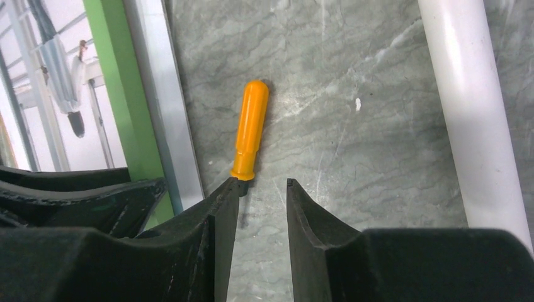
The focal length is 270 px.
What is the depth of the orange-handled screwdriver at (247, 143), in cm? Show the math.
True size: about 8.0 cm
Edges: (240, 186), (258, 81)
Apparent size = sqrt((258 - 240)^2 + (186 - 81)^2) = 107 px
Distance from the camera = focal length * true size / apparent size = 270 * 8.0 / 107 = 20.2 cm
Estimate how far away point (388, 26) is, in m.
0.16
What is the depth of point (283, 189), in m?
0.21
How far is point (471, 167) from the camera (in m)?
0.14
